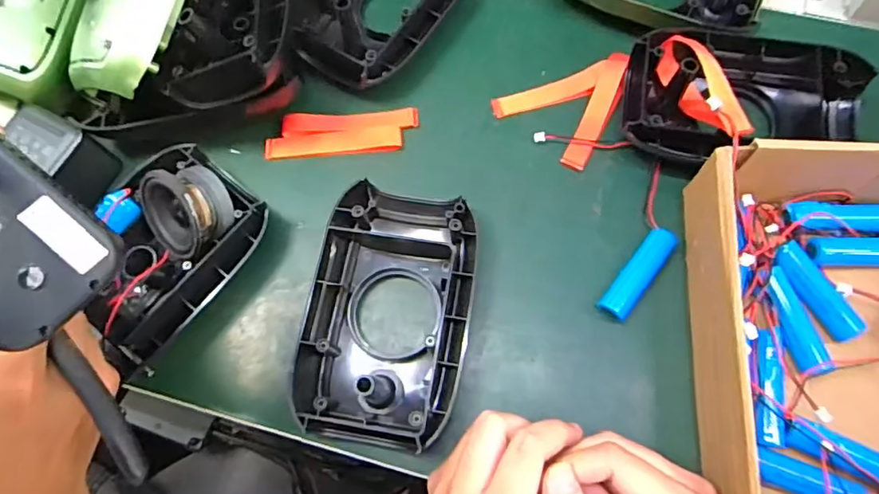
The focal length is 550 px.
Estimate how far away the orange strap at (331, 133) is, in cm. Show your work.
Endpoints: (269, 138), (416, 127)
Real span ≈ 10.9 cm
Span in the image = sqrt((416 - 269)^2 + (138 - 127)^2) = 147 px
Depth = focal length * real span / span in the image = 550 * 10.9 / 147 = 40.8 cm
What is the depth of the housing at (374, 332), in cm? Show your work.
Endpoints: (412, 198), (362, 441)
Real span ≈ 15.6 cm
Span in the image = sqrt((412 - 362)^2 + (441 - 198)^2) = 248 px
Depth = focal length * real span / span in the image = 550 * 15.6 / 248 = 34.6 cm
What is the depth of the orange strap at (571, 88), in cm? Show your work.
Endpoints: (622, 53), (562, 165)
Real span ≈ 9.3 cm
Span in the image = sqrt((622 - 562)^2 + (165 - 53)^2) = 127 px
Depth = focal length * real span / span in the image = 550 * 9.3 / 127 = 40.3 cm
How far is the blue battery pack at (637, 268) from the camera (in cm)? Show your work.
Endpoints: (670, 231), (609, 314)
Real span ≈ 6.7 cm
Span in the image = sqrt((670 - 609)^2 + (314 - 231)^2) = 103 px
Depth = focal length * real span / span in the image = 550 * 6.7 / 103 = 35.8 cm
